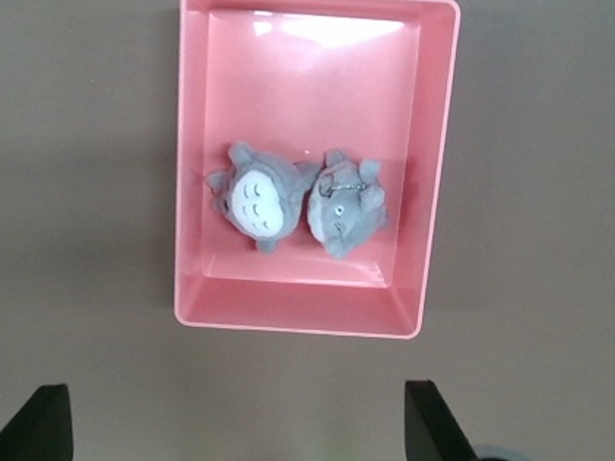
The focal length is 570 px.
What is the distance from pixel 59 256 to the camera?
2.090 feet

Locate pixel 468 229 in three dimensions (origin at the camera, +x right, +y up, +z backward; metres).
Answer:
(0.178, 0.002, -0.642)

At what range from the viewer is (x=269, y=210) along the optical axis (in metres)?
0.554

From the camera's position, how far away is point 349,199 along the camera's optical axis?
551 mm

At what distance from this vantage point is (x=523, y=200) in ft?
2.079

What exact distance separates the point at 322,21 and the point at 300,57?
0.043m

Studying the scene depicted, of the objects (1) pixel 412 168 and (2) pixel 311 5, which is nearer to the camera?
(2) pixel 311 5

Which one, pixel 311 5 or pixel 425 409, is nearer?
pixel 425 409

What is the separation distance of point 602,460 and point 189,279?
561mm

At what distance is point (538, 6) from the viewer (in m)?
0.570

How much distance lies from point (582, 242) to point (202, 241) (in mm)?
426

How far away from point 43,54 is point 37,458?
0.544 metres

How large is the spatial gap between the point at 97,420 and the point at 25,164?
329 millimetres

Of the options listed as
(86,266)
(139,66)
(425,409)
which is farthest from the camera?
(86,266)

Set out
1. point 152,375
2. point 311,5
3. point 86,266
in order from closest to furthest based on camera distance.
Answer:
point 311,5 → point 86,266 → point 152,375

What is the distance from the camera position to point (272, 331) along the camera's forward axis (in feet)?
2.213

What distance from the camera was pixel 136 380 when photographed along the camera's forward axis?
688mm

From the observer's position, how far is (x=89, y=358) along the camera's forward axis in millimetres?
677

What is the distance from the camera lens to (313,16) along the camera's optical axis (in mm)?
566

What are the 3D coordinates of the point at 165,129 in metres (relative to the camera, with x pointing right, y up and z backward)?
(-0.153, 0.110, -0.597)

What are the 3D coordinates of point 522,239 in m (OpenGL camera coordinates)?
(0.239, -0.010, -0.647)

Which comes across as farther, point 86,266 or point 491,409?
point 491,409

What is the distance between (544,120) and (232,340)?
0.426 meters
